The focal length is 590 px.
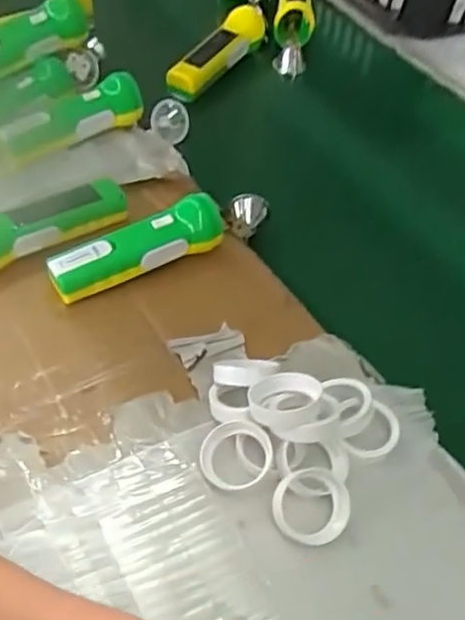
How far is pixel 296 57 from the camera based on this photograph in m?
0.911

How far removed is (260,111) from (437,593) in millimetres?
791

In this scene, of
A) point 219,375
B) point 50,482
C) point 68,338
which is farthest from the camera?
point 68,338

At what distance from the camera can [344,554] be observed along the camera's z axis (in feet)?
1.297

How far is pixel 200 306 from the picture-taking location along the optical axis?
1.825 ft

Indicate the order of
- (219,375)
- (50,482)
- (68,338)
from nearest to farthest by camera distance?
(50,482)
(219,375)
(68,338)

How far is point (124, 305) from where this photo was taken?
556 mm

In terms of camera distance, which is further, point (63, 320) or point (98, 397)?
point (63, 320)

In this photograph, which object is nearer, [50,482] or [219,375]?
[50,482]

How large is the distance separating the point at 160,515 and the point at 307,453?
0.399 feet

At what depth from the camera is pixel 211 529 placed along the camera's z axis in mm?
399

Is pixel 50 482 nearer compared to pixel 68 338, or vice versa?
pixel 50 482

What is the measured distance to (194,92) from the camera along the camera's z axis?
826mm

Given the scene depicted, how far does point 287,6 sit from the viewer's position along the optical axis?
0.949m

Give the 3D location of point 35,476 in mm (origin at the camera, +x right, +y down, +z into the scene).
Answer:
(-148, 125, 412)

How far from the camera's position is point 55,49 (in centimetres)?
74.9

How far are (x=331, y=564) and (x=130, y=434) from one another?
183 mm

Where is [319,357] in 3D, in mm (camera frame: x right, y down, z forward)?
(73, 49, 532)

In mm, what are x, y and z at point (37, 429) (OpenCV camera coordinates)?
(-154, 96, 441)

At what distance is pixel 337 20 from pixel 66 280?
759mm

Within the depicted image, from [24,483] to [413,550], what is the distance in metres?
0.287

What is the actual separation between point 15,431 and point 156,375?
0.127 meters

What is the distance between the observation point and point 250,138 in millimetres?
1029
